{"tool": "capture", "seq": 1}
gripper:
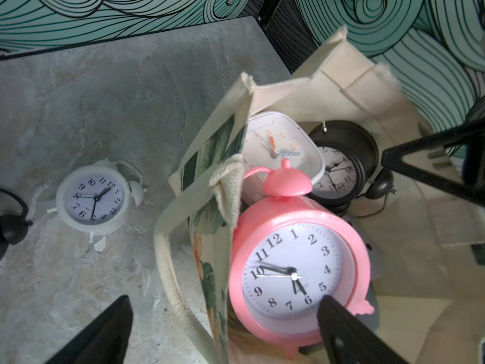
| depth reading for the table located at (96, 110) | 0.324 meters |
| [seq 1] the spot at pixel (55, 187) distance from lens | 0.270 meters |
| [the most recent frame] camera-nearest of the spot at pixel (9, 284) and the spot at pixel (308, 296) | the spot at pixel (308, 296) |
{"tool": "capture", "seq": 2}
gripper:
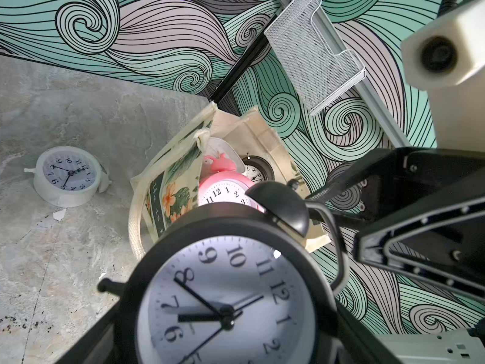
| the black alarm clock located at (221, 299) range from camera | 0.075 meters |
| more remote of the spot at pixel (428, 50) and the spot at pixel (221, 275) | the spot at pixel (428, 50) |
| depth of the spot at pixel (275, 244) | 0.075 meters |
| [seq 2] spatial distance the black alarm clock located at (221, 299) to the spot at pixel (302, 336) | 0.034 meters |
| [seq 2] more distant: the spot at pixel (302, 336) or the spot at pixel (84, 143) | the spot at pixel (84, 143) |
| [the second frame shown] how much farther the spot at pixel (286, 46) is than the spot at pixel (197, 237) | 0.528 meters |
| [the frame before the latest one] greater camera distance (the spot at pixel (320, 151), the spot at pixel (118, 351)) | the spot at pixel (320, 151) |
